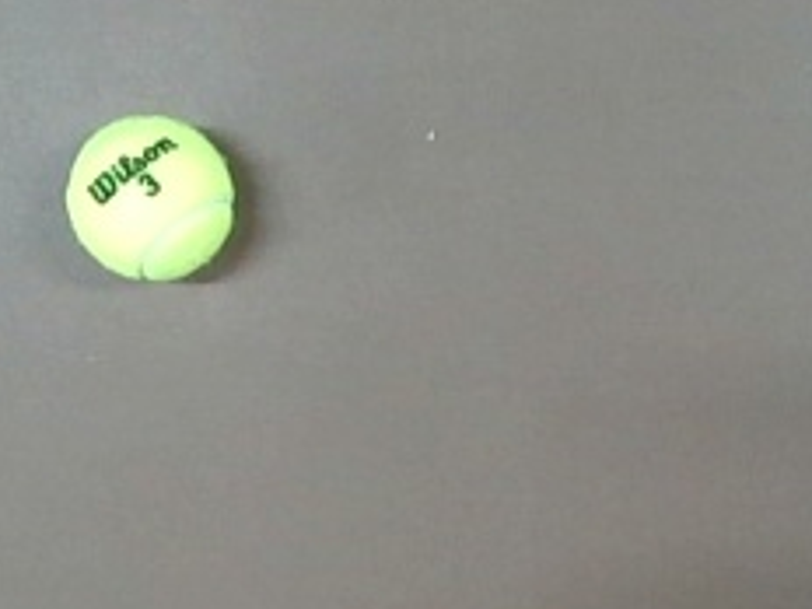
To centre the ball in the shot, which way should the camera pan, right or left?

Left

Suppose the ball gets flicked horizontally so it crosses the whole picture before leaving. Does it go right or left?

Right

